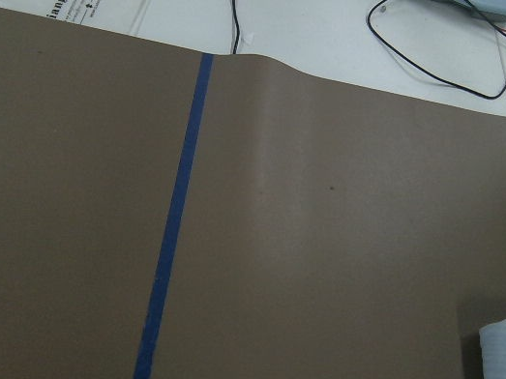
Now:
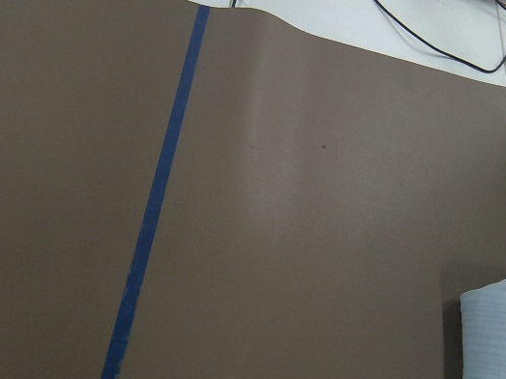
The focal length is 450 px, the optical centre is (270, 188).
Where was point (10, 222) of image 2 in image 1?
[25, 282]
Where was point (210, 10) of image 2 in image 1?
[213, 57]
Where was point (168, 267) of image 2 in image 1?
[183, 319]
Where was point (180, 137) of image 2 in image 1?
[190, 186]
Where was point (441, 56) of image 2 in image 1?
[443, 85]
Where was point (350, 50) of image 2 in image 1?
[353, 89]
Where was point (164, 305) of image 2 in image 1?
[180, 358]
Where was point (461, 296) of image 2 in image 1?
[480, 330]
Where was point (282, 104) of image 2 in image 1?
[289, 147]
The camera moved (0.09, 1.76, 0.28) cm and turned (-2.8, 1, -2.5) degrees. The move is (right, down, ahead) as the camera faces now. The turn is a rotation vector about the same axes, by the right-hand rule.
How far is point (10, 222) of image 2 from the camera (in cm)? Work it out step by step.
In image 1: (25, 282)
Lens distortion: small
Corrected for the turn = (25, 282) rotated by (2.8, -1, 2.5) degrees = (13, 249)
Disparity in y = 249 − 222 = 27 px
Pixels from centre = 249 − 188 = 61 px
Depth = (focal length × move down − pixels from centre × move ahead) / disparity = (450 × 1.76 − 61 × 0.28) / 27 = (792 − 17.08) / 27 = 774.92 / 27 = 28.7 cm
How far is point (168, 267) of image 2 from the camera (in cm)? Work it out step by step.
In image 1: (183, 319)
Lens distortion: small
Corrected for the turn = (183, 319) rotated by (2.8, -1, 2.5) degrees = (171, 292)
Disparity in y = 292 − 267 = 25 px
Pixels from centre = 292 − 188 = 104 px
Depth = (focal length × move down − pixels from centre × move ahead) / disparity = (450 × 1.76 − 104 × 0.28) / 25 = (792 − 29.12) / 25 = 762.88 / 25 = 30.5 cm
